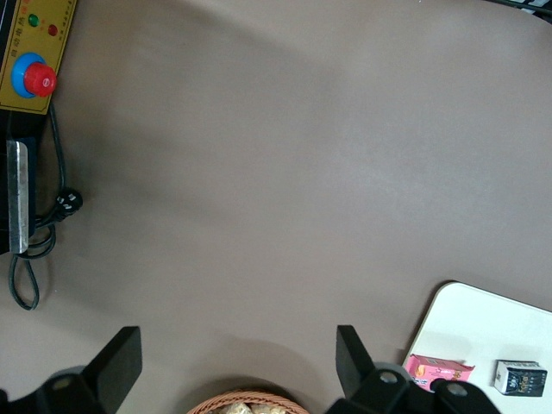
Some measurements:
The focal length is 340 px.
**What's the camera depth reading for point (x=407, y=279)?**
53.1 cm

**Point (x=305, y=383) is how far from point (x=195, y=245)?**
29.9 cm

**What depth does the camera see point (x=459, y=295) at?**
52.7 cm

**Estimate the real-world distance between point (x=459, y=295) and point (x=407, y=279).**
8.5 cm

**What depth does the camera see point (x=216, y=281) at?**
53.4 cm

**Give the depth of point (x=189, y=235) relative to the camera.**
52.1 cm

